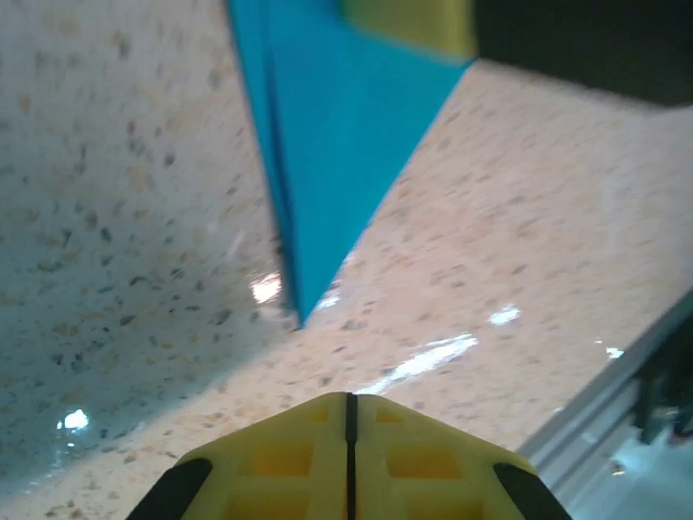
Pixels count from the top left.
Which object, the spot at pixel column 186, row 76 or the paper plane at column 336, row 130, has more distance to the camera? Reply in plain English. It's the paper plane at column 336, row 130.
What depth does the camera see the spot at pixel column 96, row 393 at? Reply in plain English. 89 millimetres or so.
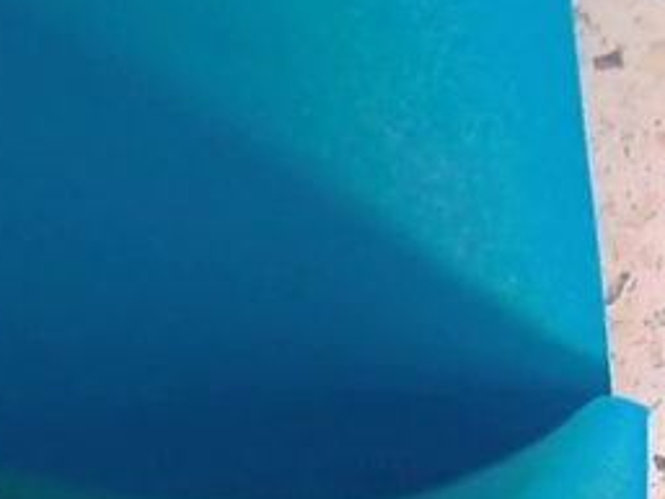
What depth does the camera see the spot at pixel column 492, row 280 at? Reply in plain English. 78 millimetres or so.
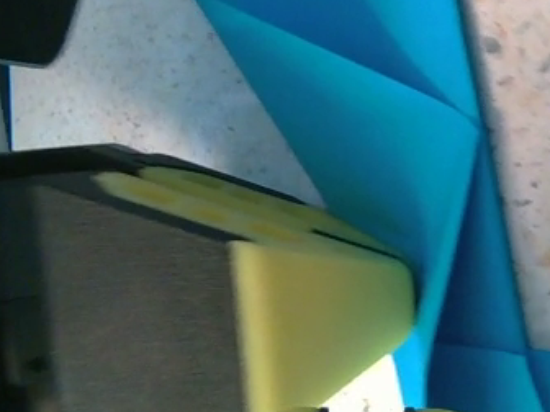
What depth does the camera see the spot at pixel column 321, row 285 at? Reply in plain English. 109 millimetres or so.
